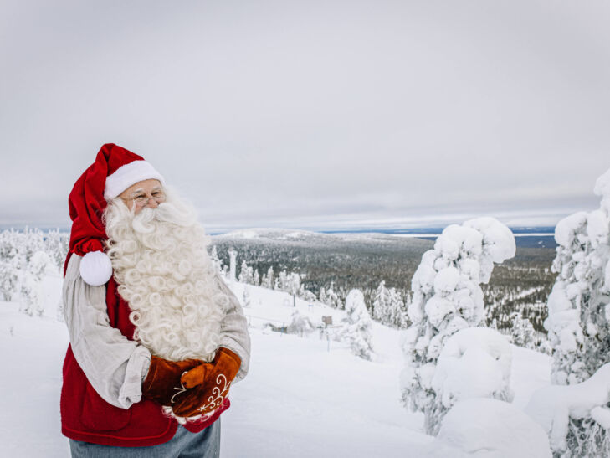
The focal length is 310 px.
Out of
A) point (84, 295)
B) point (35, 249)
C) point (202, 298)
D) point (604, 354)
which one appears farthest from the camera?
point (35, 249)

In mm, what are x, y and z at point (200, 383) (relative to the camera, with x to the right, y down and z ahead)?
(-638, 944, 1912)

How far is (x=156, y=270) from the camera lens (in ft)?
6.74

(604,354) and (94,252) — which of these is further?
(604,354)

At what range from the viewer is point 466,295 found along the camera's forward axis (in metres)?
9.50

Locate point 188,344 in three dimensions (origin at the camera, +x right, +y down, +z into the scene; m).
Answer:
(-0.77, 0.77, 2.07)

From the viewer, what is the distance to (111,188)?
217cm

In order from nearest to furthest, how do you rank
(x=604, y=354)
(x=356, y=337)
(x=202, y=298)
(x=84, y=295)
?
(x=84, y=295), (x=202, y=298), (x=604, y=354), (x=356, y=337)

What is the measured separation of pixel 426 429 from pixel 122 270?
1123cm

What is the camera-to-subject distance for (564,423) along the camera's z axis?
5530 millimetres

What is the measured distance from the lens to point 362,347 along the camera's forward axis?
88.3ft

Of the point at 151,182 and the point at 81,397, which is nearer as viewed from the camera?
the point at 81,397

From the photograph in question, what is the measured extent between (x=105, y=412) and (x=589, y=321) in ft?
34.7

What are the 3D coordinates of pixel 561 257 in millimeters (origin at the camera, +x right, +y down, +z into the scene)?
(7463, 834, 8956)

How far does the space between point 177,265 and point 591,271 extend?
9.99 metres

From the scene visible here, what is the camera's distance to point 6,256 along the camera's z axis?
51.3 metres

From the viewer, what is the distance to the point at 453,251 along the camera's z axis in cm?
976

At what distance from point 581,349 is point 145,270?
1064 cm

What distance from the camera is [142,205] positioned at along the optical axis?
2.20 m

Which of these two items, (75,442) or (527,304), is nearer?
(75,442)

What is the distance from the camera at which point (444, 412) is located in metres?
8.81

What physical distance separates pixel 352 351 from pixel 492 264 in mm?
19320

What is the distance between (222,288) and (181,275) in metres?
0.44
